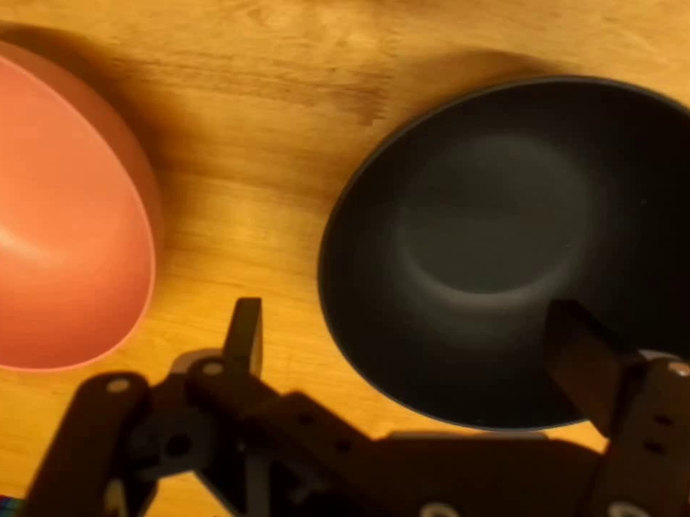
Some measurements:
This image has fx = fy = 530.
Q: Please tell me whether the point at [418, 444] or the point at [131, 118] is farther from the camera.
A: The point at [131, 118]
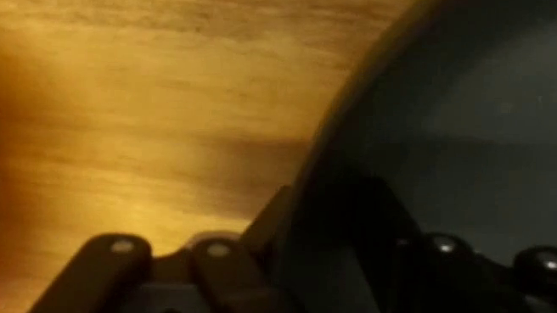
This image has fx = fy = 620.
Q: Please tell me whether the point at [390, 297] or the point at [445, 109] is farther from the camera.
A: The point at [445, 109]
